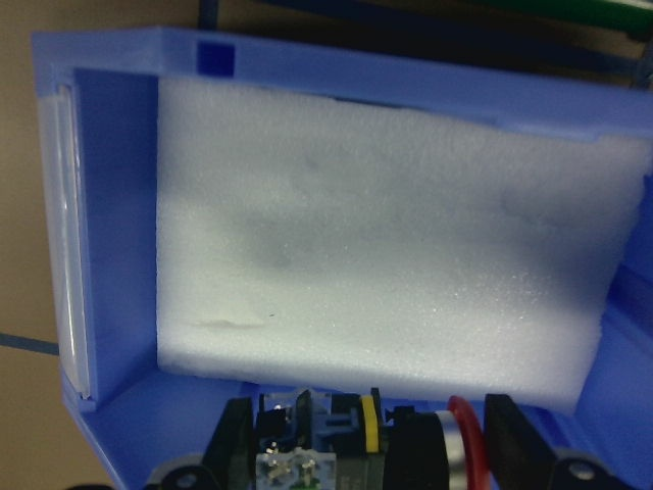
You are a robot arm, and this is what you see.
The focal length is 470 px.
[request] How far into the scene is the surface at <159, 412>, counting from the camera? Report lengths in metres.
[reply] Approximately 0.26 metres.
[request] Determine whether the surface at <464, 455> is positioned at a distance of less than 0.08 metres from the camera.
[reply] no
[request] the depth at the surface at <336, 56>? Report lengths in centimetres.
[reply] It's about 13 centimetres away.
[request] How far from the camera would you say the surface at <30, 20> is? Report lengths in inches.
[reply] It's about 10 inches away.
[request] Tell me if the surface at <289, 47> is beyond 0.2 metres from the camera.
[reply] no
